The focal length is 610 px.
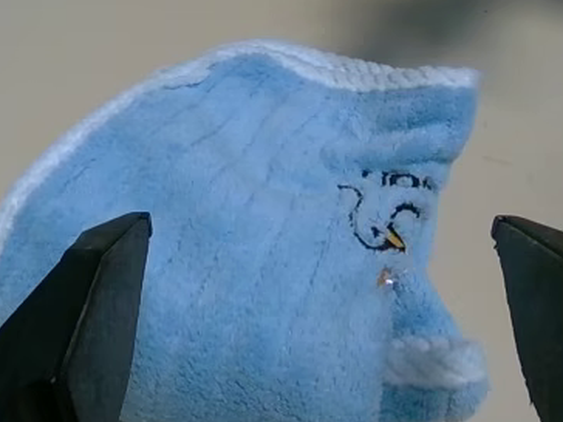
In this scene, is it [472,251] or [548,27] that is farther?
[548,27]

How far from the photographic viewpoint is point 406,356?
0.572 feet

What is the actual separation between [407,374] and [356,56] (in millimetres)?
199

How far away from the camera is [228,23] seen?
0.341m

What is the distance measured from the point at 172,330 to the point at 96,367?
7.2cm

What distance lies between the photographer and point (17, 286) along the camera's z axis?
179mm

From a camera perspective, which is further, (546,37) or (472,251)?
(546,37)

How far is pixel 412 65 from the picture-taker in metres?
0.322

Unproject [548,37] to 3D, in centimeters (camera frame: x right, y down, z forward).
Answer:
(15.1, -9.9, 34.5)

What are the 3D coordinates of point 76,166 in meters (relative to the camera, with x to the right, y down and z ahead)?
(-0.067, -0.015, 0.197)

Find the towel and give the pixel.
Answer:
[265, 217]

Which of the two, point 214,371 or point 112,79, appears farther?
point 112,79

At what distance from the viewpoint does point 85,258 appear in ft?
0.322

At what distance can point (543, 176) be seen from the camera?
0.881 ft

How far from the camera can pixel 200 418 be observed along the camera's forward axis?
16.0 cm

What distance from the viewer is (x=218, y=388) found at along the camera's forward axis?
0.158 metres

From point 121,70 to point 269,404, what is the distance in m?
0.208

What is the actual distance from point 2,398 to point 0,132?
0.746 ft
